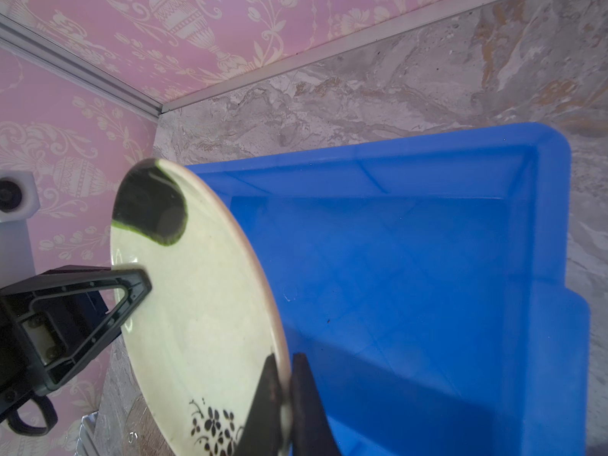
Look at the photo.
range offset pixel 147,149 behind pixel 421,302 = 16.1in.
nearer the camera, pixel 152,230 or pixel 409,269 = Pixel 152,230.
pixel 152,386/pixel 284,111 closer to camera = Pixel 152,386.
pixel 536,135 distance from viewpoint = 5.6in.
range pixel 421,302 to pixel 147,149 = 27.9in.
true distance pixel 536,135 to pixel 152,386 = 10.1in.
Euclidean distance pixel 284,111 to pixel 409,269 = 10.3in.
